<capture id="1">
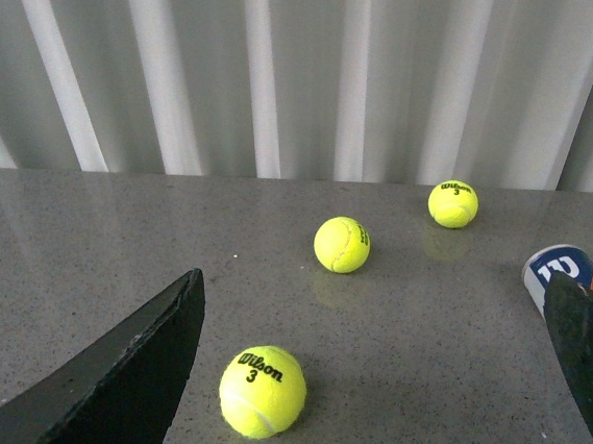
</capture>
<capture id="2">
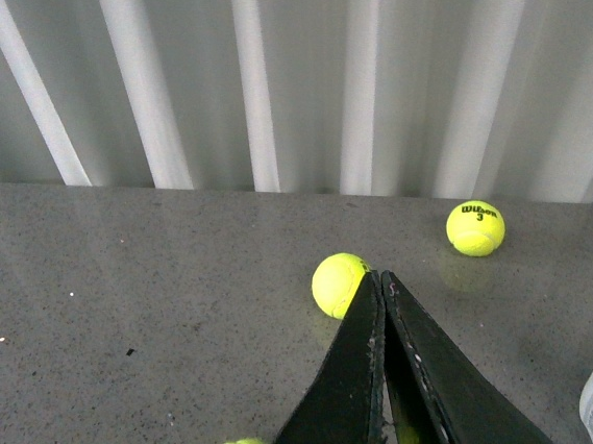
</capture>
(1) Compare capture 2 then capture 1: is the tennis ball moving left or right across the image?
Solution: left
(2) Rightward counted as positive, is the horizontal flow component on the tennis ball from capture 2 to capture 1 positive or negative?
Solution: negative
